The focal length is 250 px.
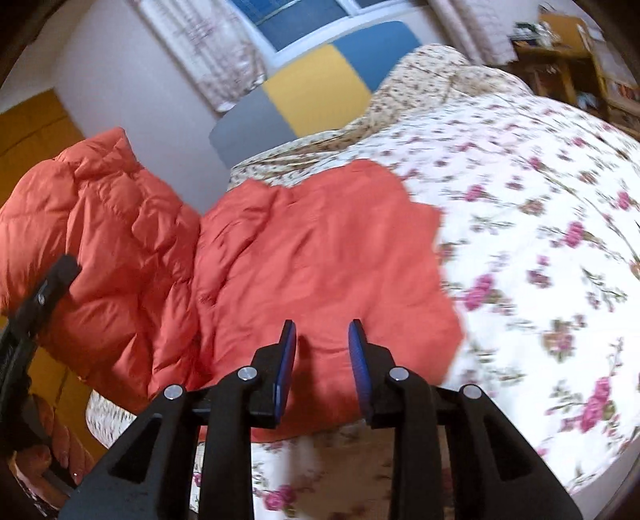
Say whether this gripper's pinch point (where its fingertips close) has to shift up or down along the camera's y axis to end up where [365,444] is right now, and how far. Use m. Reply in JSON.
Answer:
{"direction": "down", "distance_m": 0.067}

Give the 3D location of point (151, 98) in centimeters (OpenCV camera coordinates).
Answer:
(-109.2, -109.9, 101.3)

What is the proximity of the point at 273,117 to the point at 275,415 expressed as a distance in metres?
1.16

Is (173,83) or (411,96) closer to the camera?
(411,96)

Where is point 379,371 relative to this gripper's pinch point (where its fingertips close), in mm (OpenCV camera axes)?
(20, 0, -51)

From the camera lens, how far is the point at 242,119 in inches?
38.12

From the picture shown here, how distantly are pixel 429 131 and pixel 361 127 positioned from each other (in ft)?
1.89

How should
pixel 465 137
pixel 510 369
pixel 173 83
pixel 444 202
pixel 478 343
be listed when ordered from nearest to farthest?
pixel 510 369, pixel 478 343, pixel 444 202, pixel 465 137, pixel 173 83

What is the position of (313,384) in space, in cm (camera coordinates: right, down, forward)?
(-0.4, 6.8, 13.2)

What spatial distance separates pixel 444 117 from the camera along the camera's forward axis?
1.202ft

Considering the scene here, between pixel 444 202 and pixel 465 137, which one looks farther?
pixel 465 137

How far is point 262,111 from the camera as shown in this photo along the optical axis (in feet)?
3.07

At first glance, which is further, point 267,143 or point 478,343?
point 267,143

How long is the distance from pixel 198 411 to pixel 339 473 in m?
0.10

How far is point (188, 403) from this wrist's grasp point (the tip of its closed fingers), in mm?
81

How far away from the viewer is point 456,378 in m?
0.11

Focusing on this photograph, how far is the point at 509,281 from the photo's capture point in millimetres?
132

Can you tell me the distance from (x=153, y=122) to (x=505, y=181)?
6.023 feet

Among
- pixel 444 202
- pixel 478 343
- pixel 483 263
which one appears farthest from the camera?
pixel 444 202

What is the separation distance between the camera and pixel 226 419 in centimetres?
5.4

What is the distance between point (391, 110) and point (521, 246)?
96.2cm

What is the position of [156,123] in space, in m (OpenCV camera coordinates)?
(-1.087, -0.962, 1.145)

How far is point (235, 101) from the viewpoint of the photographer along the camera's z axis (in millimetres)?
1042

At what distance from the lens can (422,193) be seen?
0.843 feet

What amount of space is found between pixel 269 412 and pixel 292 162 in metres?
1.08

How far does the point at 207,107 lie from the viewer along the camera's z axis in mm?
1130

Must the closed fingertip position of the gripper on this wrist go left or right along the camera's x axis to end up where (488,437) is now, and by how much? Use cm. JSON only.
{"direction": "right", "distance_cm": 4.4}
